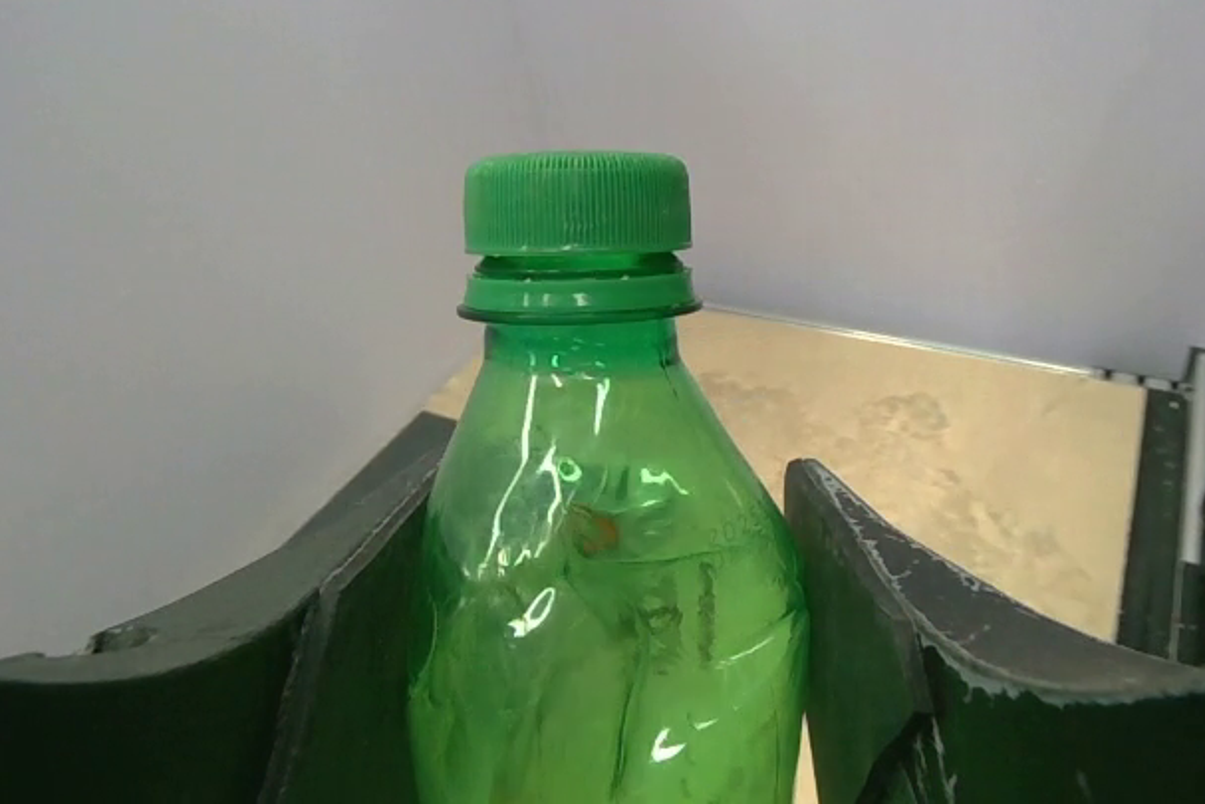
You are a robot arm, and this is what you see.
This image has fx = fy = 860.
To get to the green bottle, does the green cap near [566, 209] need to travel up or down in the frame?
down
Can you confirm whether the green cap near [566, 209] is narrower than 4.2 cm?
yes
